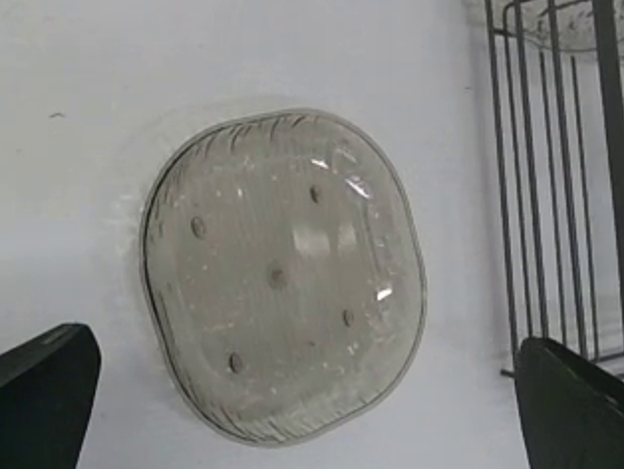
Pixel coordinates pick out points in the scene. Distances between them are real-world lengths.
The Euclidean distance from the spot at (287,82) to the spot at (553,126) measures 19 centimeters.
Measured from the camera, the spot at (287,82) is 37 centimeters away.
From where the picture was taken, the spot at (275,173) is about 36 centimeters away.
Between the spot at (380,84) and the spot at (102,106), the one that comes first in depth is the spot at (102,106).
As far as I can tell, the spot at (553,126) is 48 centimeters from the camera.
